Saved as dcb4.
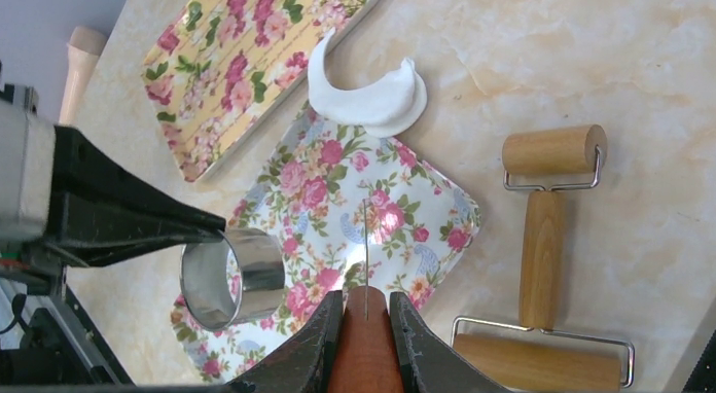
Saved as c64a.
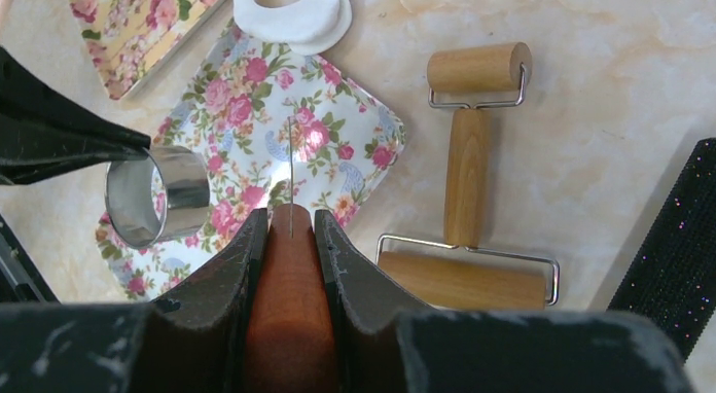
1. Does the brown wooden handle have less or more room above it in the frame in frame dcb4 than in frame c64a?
more
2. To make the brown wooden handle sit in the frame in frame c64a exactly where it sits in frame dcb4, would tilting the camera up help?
yes
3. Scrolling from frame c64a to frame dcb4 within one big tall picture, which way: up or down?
up
